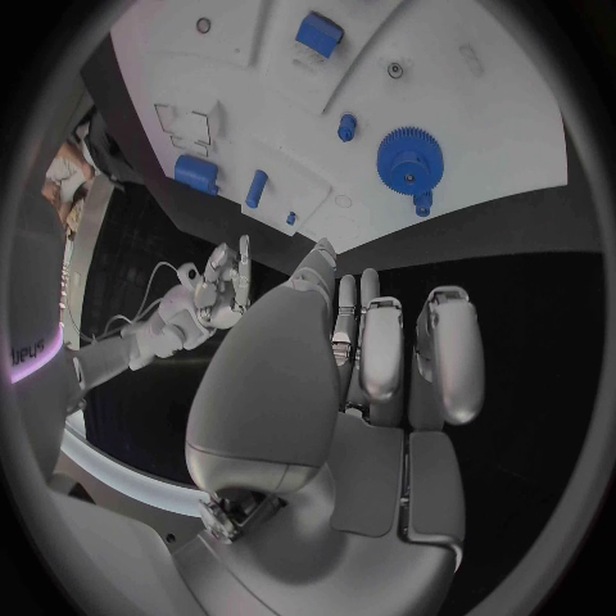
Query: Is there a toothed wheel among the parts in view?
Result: Yes, there is.
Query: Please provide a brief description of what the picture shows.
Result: A grey robotic hand is in the foreground before a white board holding several blue parts, with another robotic hand visible to the left.
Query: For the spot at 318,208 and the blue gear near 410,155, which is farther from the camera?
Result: The spot at 318,208
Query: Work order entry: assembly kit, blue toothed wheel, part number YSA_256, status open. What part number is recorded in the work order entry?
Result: The recorded part number is YSA_256.
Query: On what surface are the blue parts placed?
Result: A white board.
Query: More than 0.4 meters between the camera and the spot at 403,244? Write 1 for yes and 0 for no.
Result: 0
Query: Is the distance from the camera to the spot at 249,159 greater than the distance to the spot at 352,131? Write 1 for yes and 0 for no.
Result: 1
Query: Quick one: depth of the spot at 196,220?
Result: 0.346 meters
